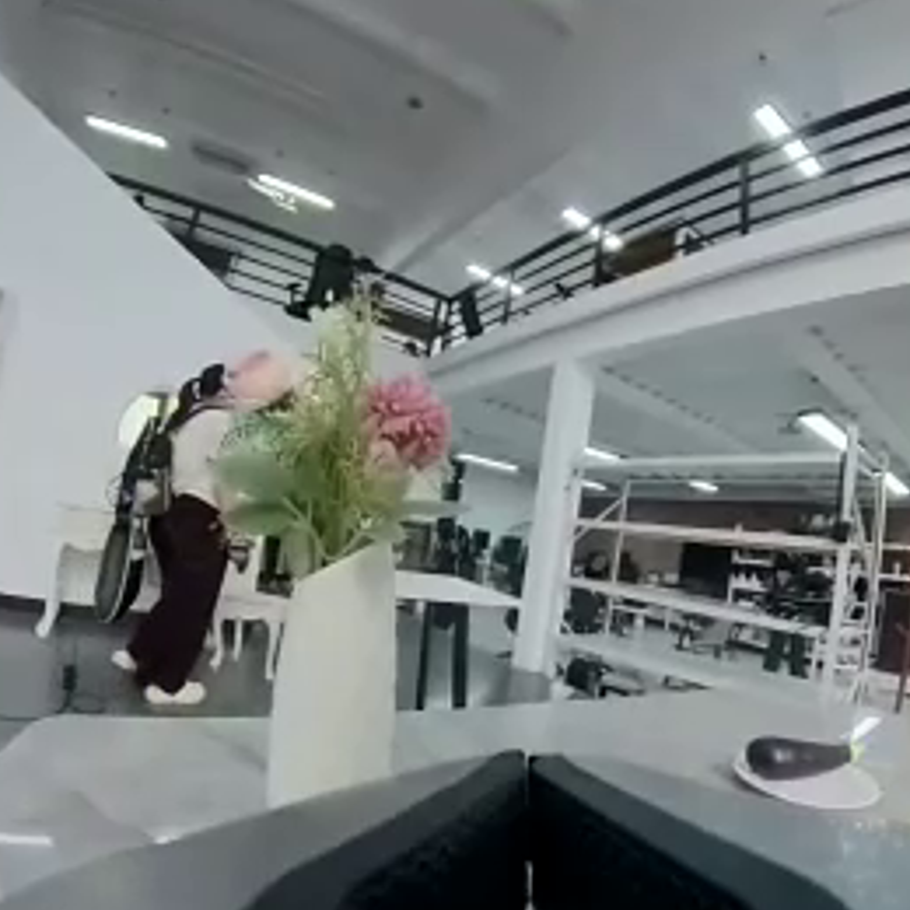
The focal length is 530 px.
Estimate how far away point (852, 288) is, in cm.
221.7
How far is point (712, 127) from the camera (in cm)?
497.9
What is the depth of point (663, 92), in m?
4.65
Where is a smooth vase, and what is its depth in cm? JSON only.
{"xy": [334, 680], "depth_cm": 26.8}
